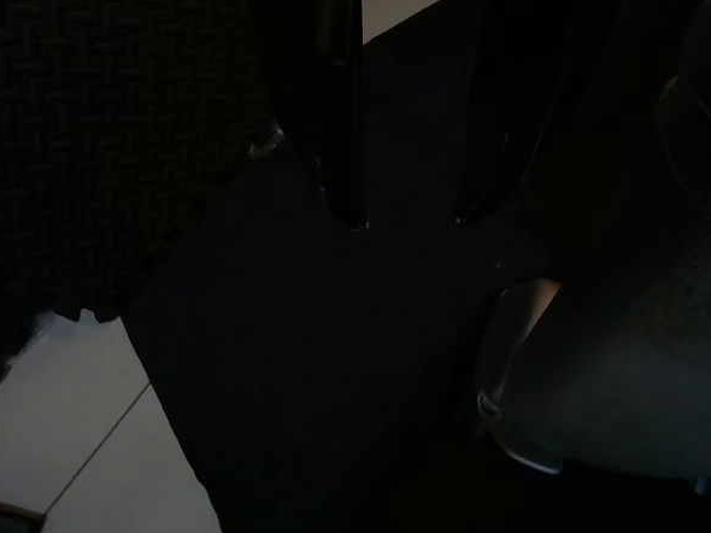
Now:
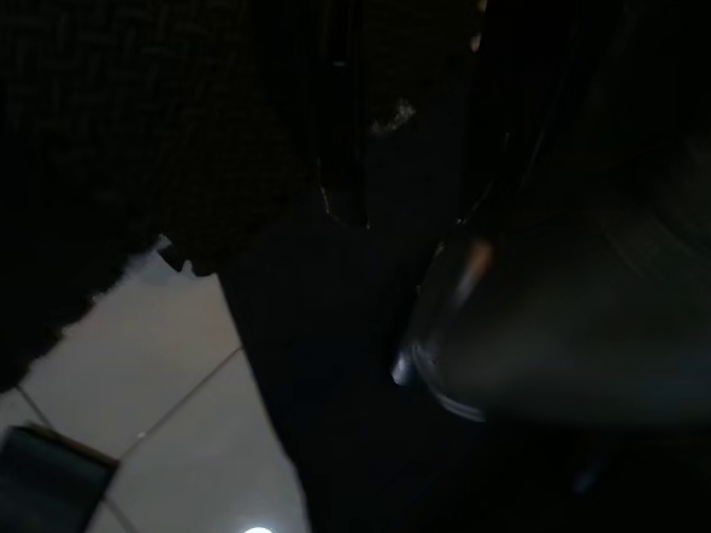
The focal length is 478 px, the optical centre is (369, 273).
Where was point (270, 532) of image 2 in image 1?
out of view
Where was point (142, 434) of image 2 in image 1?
[64, 483]
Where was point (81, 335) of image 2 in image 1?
[2, 398]
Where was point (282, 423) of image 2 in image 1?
[190, 451]
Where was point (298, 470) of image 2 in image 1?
[208, 494]
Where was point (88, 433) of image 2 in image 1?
[14, 490]
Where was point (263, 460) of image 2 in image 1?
[176, 489]
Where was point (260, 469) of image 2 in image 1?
[175, 499]
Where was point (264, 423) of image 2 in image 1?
[174, 454]
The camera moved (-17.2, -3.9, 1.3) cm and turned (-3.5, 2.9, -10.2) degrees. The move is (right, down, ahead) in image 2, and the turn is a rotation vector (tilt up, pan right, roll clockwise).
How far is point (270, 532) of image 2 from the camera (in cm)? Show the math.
Match in image 1: out of view, so can't triangulate
Depth: about 52.2 cm
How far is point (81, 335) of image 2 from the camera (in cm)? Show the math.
Match in image 1: (2, 398)
Lens distortion: small
Without the rotation = (2, 398) rotated by (3.5, -2.9, 10.2) degrees = (-49, 301)
Disparity in x = -49 - 81 = -130 px
Pixels from centre = -49 - 369 = -418 px
Depth = (focal length * move right - pixels from centre * move ahead) / disparity = (478 * (-17.2) - (-418) * 1.3) / (-130) = (-8221.6 - (-543.4)) / (-130) = -7678.2 / (-130) = 59.1 cm
